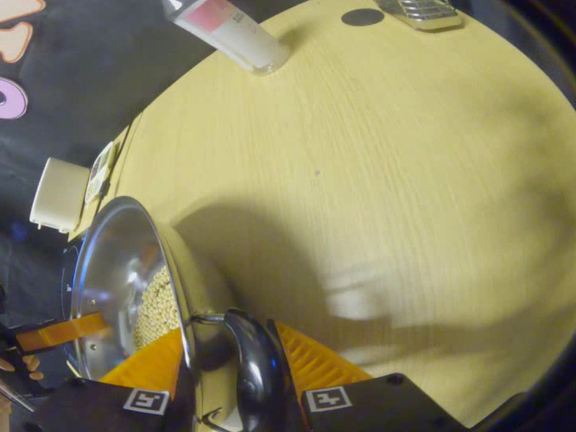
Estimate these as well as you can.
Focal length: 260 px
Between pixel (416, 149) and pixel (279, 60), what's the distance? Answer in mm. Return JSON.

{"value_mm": 200}

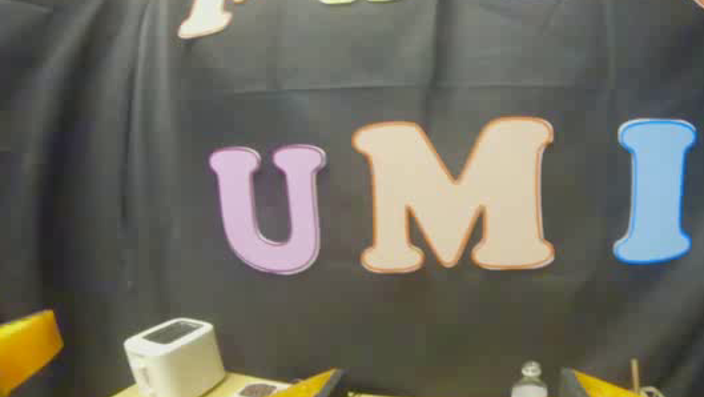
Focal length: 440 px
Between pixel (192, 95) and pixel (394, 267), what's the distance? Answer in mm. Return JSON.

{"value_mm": 718}

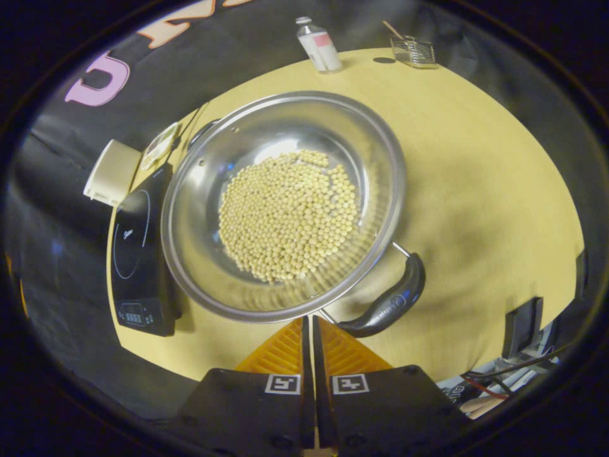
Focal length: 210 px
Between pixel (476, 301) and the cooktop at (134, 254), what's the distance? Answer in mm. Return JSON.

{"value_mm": 514}

